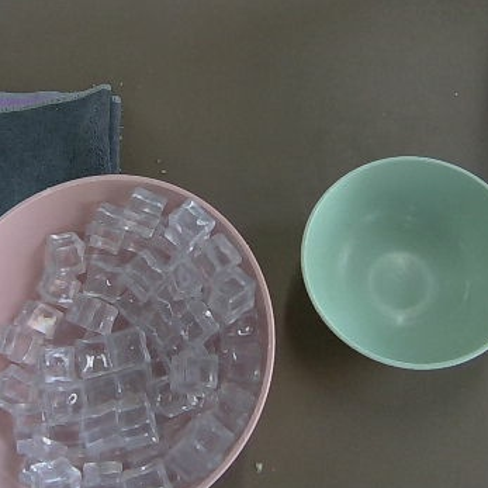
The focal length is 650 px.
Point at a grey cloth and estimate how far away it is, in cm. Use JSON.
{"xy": [27, 142], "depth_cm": 51.2}
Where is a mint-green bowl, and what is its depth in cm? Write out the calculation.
Pixel: (415, 252)
Edges: (415, 156), (415, 367)
Apparent span = 367 − 156 = 211 px
Physical span ≈ 13.2 cm
Distance from the camera = focal length × physical span ÷ apparent span = 650 × 13.2 ÷ 211 = 40.7 cm
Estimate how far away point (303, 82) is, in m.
0.510
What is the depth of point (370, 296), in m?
0.436
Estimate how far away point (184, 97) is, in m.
0.519
